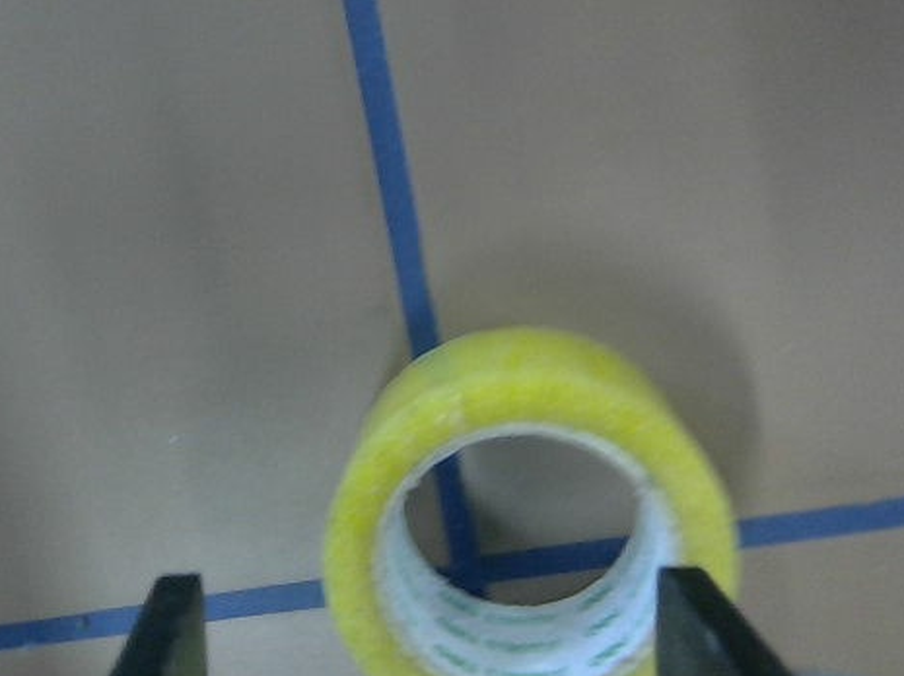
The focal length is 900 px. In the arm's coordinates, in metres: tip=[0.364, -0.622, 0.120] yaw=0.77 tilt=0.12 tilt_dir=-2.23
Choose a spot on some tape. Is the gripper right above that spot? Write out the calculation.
Tape: at (483, 671)
Spot straight below the gripper: (444, 463)
Gap right in the image ≈ 0.010 m
Gap up in the image ≈ -0.068 m
Image right, in the arm's axes = (cos(yaw), sin(yaw)) = (cos(0.77), sin(0.77)) = (0.718, 0.696)
Image up, in the arm's axes = (-sin(yaw), cos(yaw)) = (-0.696, 0.718)
Move = gap right × image right + gap up × image up = 0.010 × (0.718, 0.696) + (-0.068) × (-0.696, 0.718) = (0.055, -0.042) m
Target = tip + move = (0.364, -0.622) + (0.055, -0.042) = (0.419, -0.664) m
Length of the move = √(0.055² + (-0.042)²) = 0.069 m
Lined up (within 0.02 m)? 0.069 ≥ 0.02, so no
